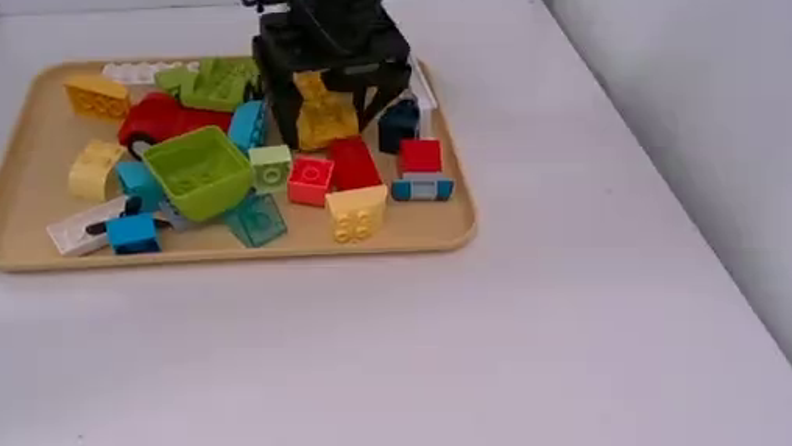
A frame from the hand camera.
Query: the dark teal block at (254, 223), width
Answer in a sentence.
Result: The dark teal block at (254, 223) has a width of 4.0 cm.
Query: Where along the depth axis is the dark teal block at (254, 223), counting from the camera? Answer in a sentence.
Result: The picture puts the dark teal block at (254, 223) at a depth of 46.4 cm.
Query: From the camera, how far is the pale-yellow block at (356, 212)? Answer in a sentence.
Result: From where the picture was taken, the pale-yellow block at (356, 212) is about 45.0 cm away.
